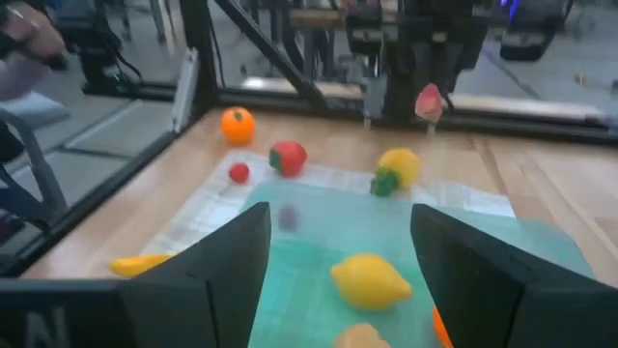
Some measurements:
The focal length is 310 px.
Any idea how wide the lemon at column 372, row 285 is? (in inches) 2 inches
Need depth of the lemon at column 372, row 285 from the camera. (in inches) 9 inches
